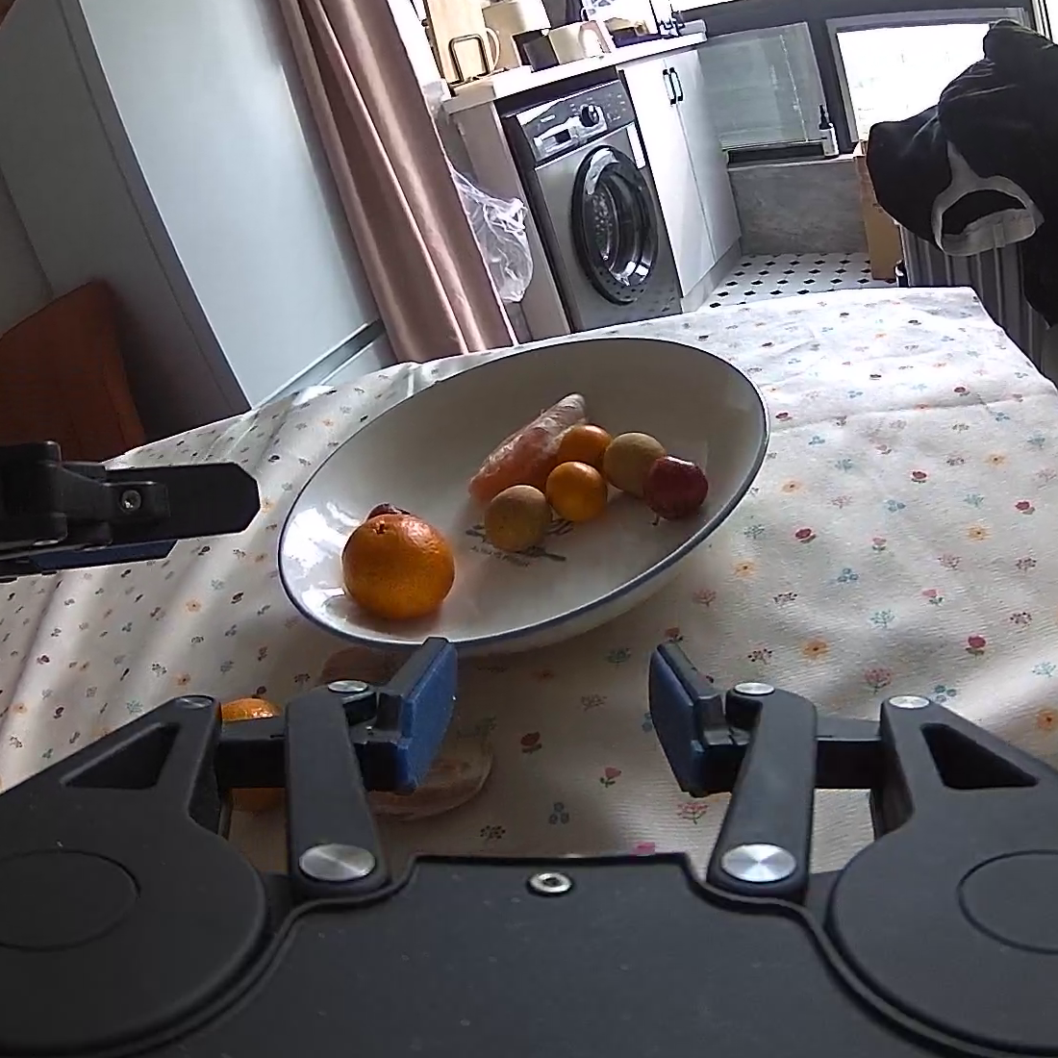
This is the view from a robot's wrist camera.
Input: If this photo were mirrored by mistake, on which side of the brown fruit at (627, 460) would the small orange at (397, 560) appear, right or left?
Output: right
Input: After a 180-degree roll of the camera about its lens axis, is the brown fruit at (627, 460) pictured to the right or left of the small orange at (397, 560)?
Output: left
